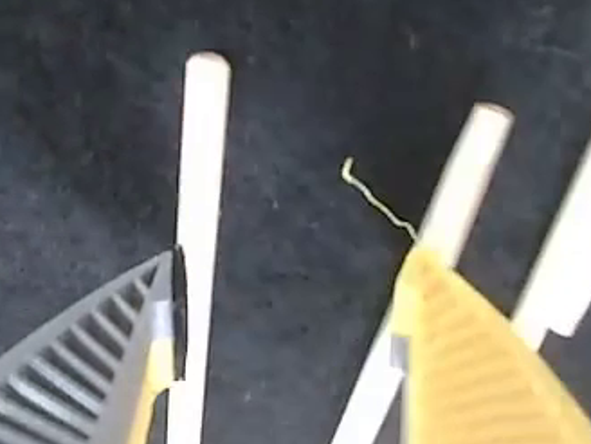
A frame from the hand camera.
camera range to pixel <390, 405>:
15.3 centimeters
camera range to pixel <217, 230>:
12.9 centimeters
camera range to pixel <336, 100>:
11.9 centimeters
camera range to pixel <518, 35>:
11.8 centimeters
